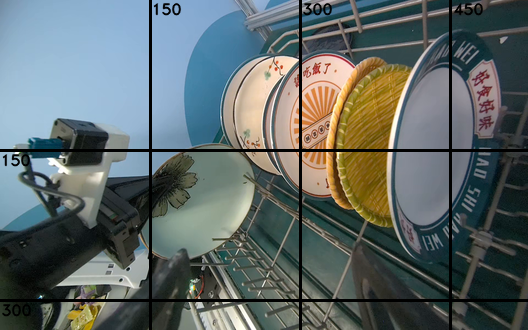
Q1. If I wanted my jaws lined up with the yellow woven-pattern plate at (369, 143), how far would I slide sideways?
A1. 5 inches right

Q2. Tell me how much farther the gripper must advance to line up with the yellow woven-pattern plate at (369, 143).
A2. 5 inches

